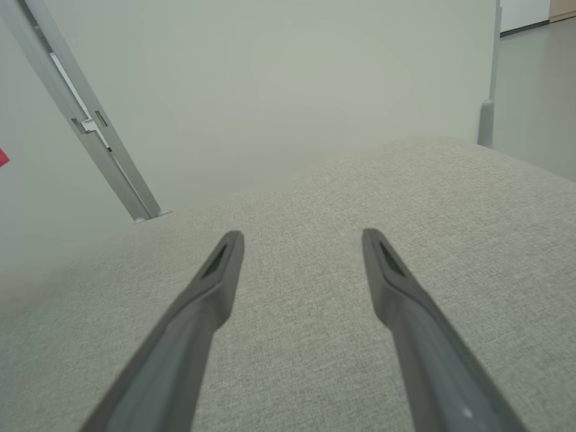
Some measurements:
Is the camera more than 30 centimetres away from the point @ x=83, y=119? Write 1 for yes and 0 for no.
1
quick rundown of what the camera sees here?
Two gripper fingers reach over a speckled, empty-looking surface with a plain pale panel behind it. A slotted metal strip runs down at the upper left, and a bit of something red pokes in at the left edge. Nothing is held between the fingers.
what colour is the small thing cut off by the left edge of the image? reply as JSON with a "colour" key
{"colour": "red"}
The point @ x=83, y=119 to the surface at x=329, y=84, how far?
It comes to 54.9 centimetres.
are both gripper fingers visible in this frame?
Yes, both fingers are in view, coming up from the bottom edge.
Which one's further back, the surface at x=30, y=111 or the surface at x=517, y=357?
The surface at x=30, y=111 is farther.
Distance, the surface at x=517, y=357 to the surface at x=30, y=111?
The distance is about 84.0 centimetres.
